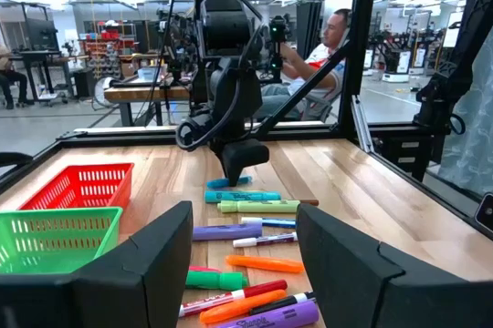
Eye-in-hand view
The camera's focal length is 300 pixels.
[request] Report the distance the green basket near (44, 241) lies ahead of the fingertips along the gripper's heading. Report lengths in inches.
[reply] 8.2 in from the fingertips.
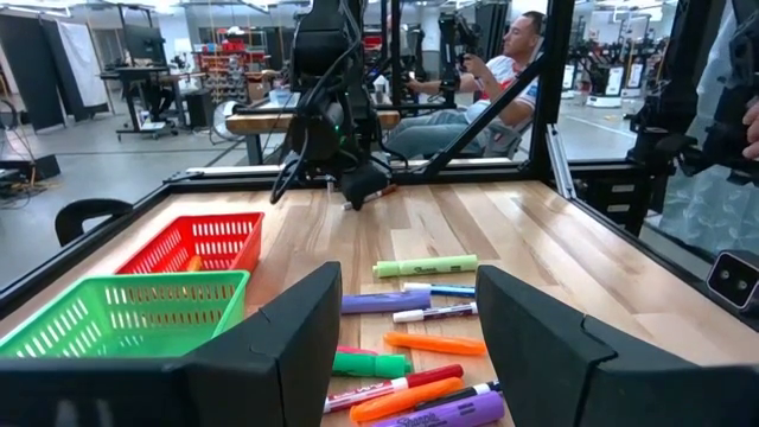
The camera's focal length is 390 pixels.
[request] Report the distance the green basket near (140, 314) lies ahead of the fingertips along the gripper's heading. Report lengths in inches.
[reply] 8.1 in from the fingertips.
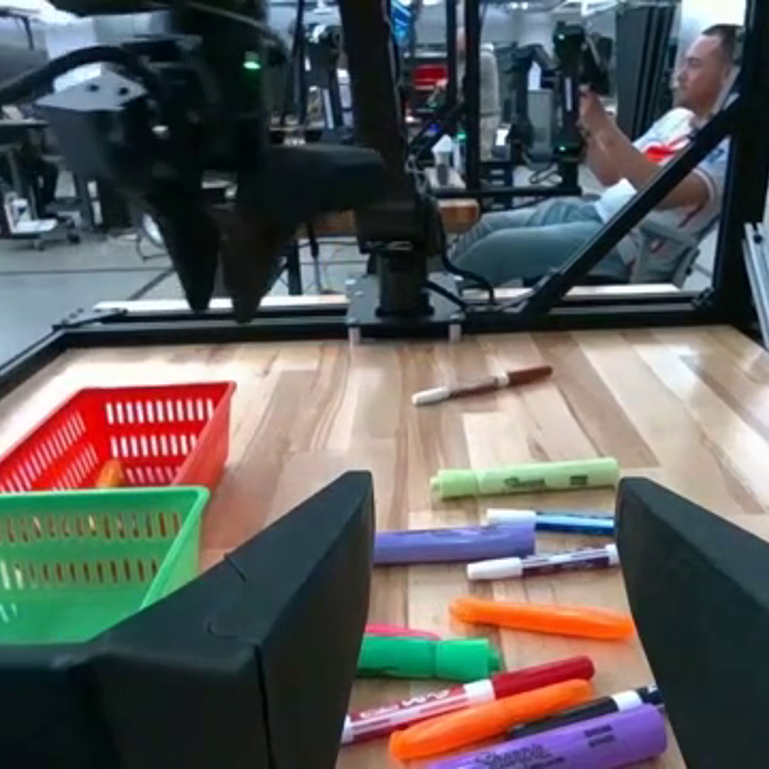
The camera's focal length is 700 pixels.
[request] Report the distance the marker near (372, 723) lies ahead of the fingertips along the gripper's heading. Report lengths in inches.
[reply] 4.8 in from the fingertips.
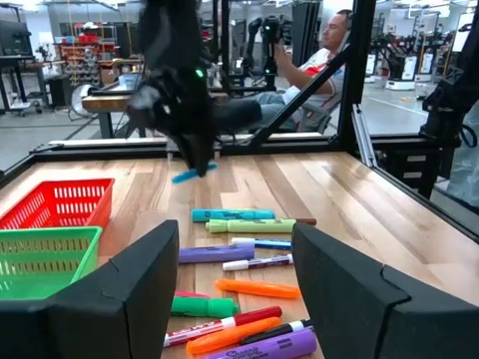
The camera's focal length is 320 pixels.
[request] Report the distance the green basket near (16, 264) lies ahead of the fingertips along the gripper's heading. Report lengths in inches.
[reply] 8.2 in from the fingertips.
